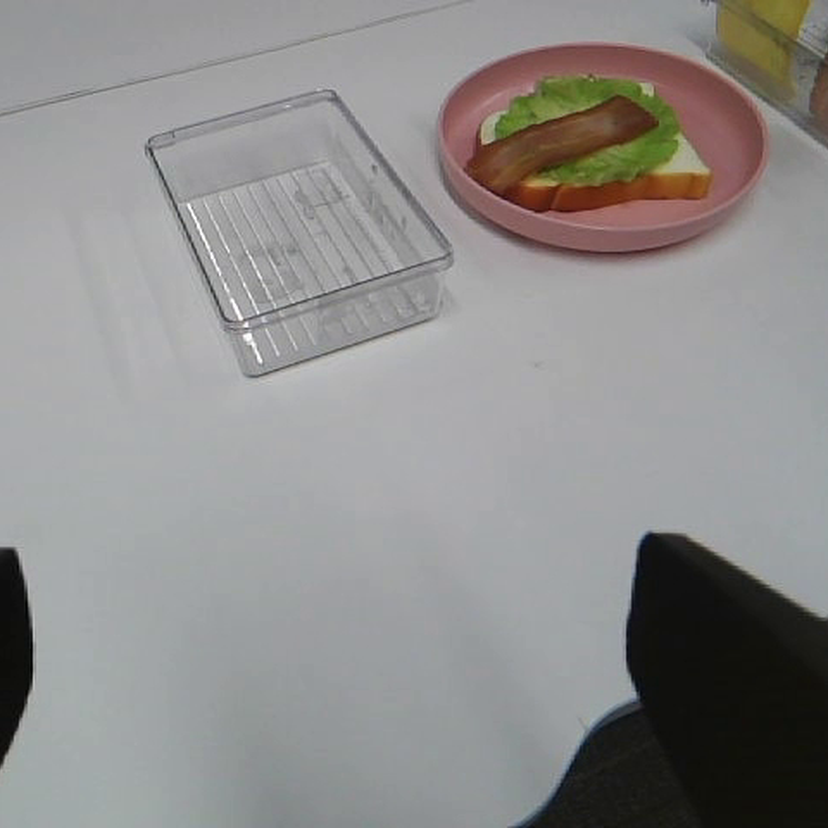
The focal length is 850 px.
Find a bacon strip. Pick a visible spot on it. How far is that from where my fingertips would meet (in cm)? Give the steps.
Where the fingertips would meet: pixel (323, 600), depth ≈ 12.1 cm
Bacon strip: pixel (613, 121), depth ≈ 55.9 cm
Ahead = object depth - fingertip depth = 55.9 - 12.1 = 43.8 cm
Right of the fingertips ≈ 18.8 cm
Down from the fingertips ≈ -19.8 cm
Distance = √(ahead² + right² + down²) = √(43.8² + 18.8² + (-19.8)²) = 51.6 cm
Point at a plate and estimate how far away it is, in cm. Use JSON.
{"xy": [720, 119], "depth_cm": 58.0}
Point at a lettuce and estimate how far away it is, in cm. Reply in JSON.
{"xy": [559, 95], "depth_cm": 59.0}
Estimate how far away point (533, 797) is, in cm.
32.9
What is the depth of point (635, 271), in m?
0.516
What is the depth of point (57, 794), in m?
0.340
